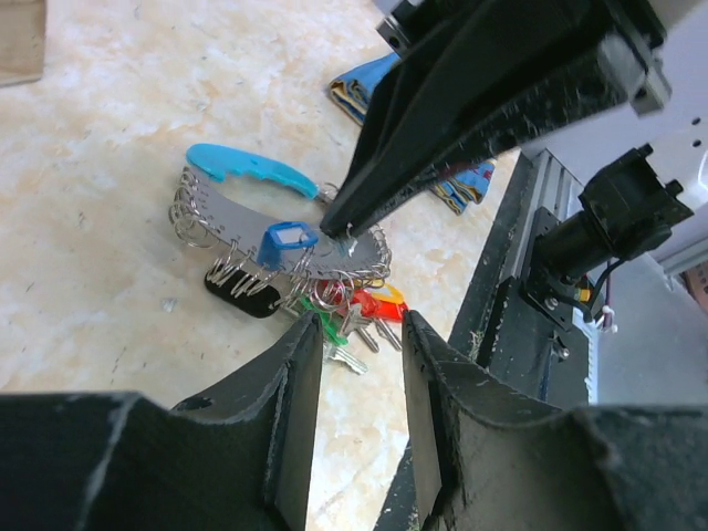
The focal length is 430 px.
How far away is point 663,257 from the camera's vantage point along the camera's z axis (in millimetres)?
737

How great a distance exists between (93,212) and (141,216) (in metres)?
0.024

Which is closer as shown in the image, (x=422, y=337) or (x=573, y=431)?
(x=573, y=431)

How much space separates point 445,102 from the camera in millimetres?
149

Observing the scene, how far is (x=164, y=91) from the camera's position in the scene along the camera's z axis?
31.4 cm

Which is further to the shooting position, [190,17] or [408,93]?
[190,17]

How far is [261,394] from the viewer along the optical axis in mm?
78

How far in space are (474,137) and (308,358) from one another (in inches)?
3.91

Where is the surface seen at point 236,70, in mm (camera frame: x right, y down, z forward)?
(-108, -171, 374)

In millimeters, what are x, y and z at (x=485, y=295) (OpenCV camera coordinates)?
(128, 30, 439)

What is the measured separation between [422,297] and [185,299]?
188 mm

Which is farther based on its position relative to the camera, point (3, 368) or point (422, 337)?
point (3, 368)

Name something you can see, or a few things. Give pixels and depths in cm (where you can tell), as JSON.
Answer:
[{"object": "small light-blue tag", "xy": [287, 239], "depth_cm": 20.2}, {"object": "keyring", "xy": [195, 218]}, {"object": "black tag", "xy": [241, 300], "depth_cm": 24.9}, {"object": "keys", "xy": [353, 312], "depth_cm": 26.5}, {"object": "grey strap", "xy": [249, 219], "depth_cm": 22.9}]

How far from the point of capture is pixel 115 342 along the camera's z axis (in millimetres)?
208

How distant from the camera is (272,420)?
68mm

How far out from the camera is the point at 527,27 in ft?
0.414

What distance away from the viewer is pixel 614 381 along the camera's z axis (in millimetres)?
453
